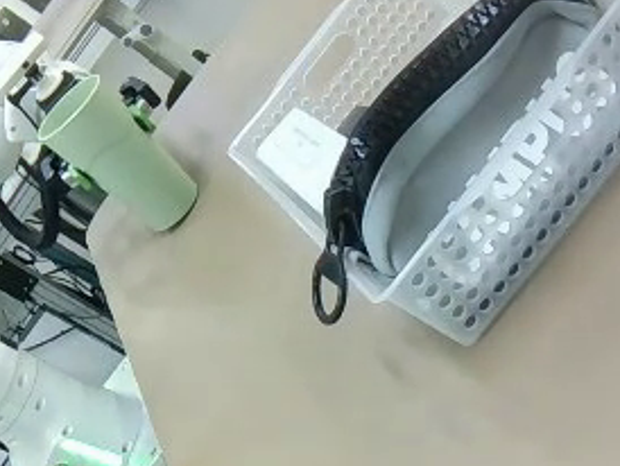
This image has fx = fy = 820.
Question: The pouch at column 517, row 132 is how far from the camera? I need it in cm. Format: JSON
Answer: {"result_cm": 39.3}

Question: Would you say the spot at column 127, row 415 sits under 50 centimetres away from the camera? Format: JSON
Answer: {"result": false}

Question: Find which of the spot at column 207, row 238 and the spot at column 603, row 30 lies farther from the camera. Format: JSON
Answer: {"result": "spot at column 207, row 238"}

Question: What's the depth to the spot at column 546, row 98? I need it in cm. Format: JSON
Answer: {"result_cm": 38.9}

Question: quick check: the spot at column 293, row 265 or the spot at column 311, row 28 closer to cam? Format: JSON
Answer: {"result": "spot at column 293, row 265"}

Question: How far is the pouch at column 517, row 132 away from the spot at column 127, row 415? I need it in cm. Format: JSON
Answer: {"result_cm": 68.9}

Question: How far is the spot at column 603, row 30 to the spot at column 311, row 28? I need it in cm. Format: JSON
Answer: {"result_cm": 58.1}

